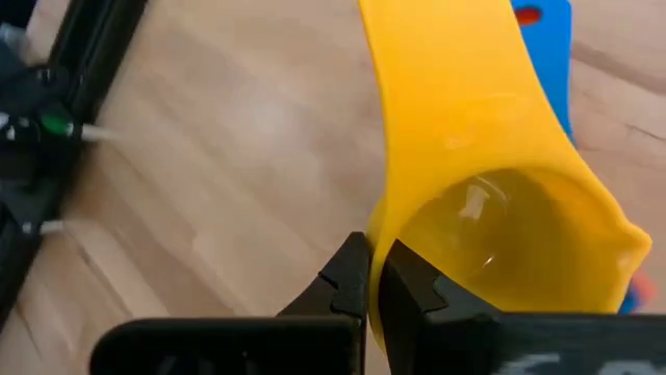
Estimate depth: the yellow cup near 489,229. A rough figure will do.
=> 127 millimetres.
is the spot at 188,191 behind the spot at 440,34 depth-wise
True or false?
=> True.
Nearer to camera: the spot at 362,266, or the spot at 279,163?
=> The spot at 362,266.
